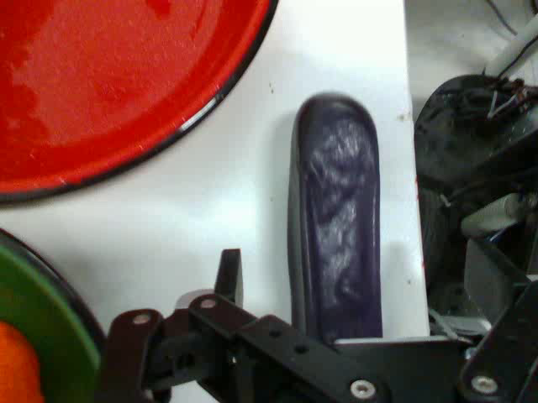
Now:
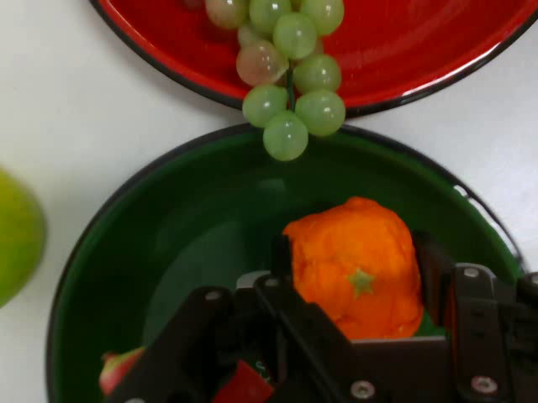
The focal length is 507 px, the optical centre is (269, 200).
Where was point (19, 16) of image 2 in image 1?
out of view
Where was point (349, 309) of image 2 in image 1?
out of view
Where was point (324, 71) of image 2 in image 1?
out of view
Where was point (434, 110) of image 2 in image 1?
[102, 207]
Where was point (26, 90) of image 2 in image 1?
out of view
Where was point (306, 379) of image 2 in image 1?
on the gripper
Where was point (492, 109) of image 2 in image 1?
[159, 216]
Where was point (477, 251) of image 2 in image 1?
[80, 364]
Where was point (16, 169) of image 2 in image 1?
out of view
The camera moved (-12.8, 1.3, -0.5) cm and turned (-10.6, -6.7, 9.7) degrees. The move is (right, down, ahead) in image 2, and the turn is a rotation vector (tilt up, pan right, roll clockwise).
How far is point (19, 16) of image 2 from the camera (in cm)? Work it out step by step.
Match in image 1: out of view, so can't triangulate
Depth by eye ≈ 25.9 cm
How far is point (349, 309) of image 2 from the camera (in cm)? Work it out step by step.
Match in image 1: out of view, so can't triangulate
Depth by eye ≈ 17.7 cm
